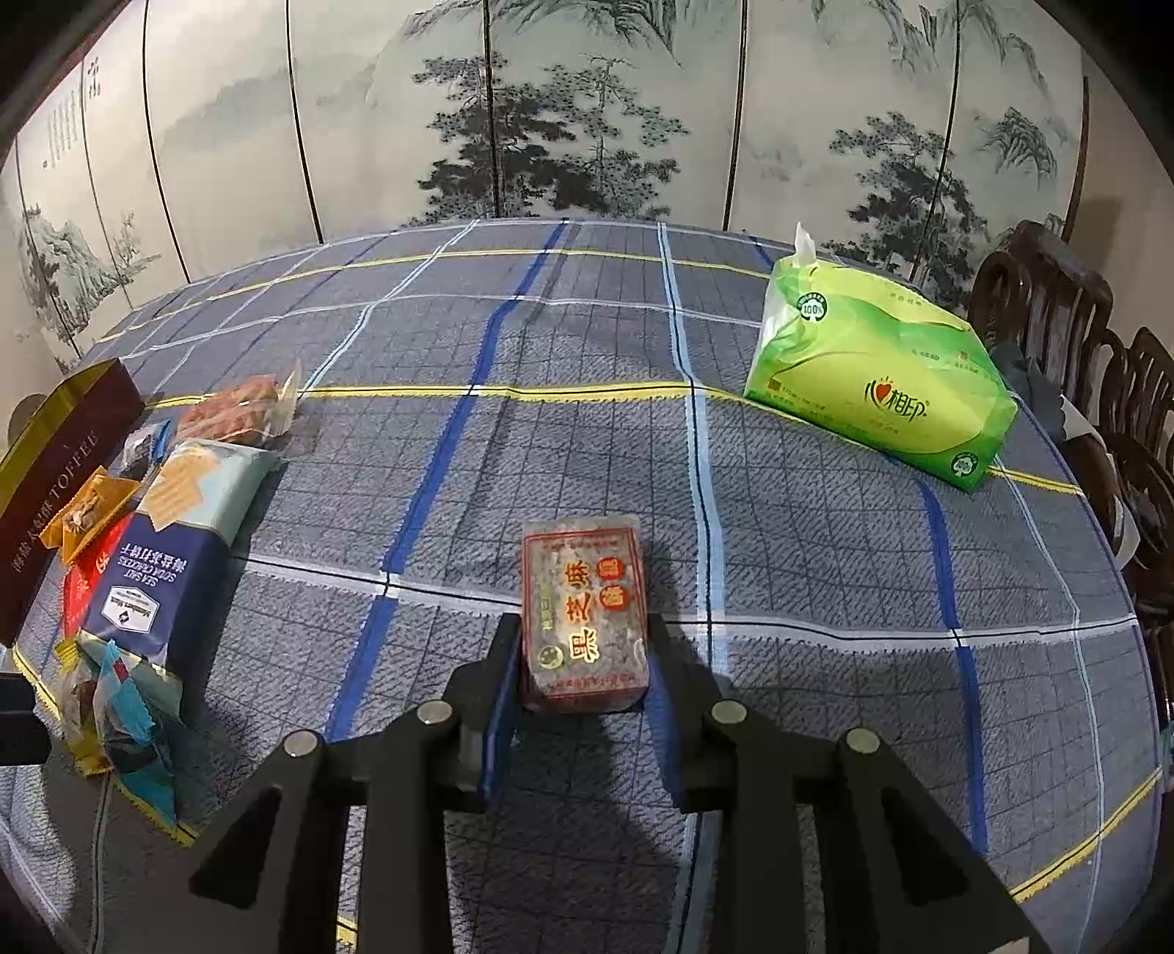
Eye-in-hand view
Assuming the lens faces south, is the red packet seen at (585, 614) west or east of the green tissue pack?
East
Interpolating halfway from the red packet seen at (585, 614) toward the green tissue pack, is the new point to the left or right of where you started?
Right
